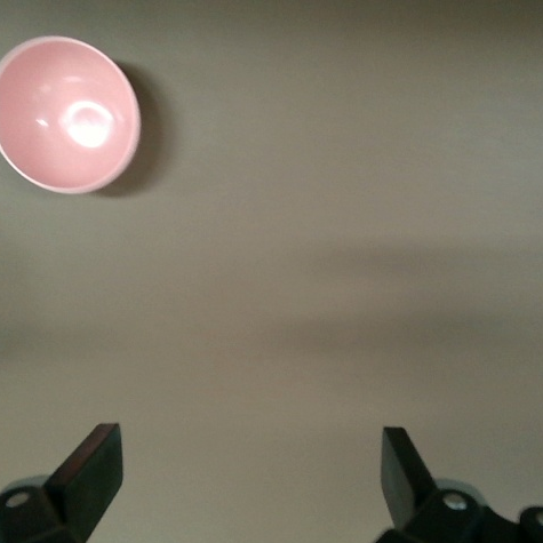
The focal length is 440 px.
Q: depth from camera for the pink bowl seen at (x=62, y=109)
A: It's about 44 cm away.
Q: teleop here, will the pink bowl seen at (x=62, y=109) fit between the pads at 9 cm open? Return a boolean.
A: False
